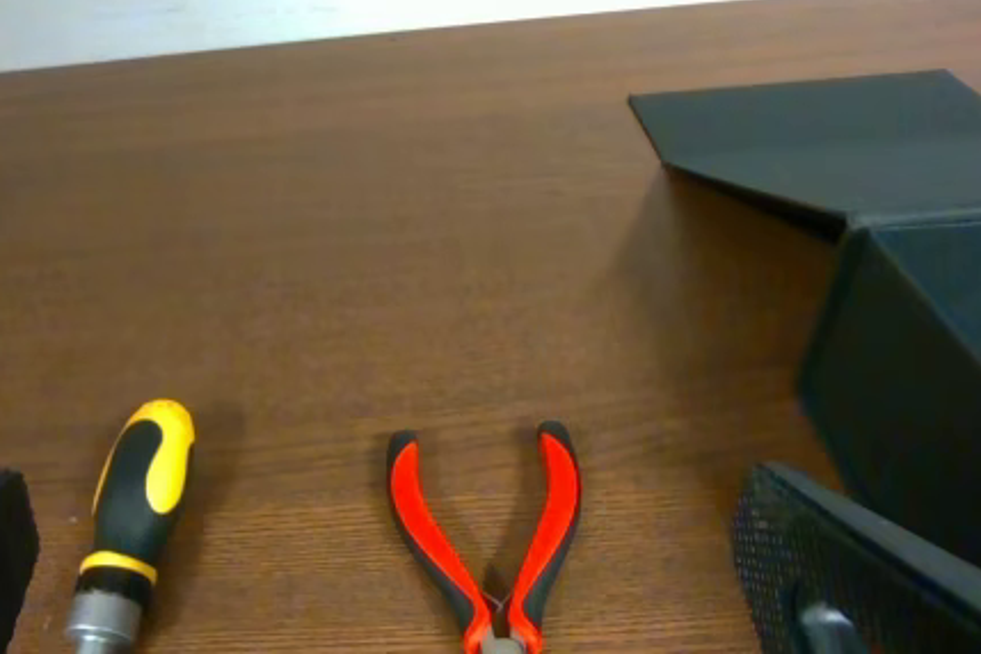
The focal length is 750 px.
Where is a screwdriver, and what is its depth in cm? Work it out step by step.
Location: (145, 472)
Endpoints: (95, 519), (166, 537)
Size in the image = sqrt((166 - 95)^2 + (537 - 519)^2) = 73 px
True size: about 2.4 cm
Depth = focal length * true size / size in the image = 750 * 2.4 / 73 = 24.7 cm
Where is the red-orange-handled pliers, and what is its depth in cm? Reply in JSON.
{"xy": [424, 536], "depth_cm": 24.5}
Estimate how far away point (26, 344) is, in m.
0.35
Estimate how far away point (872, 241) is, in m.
0.24
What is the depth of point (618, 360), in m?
0.31
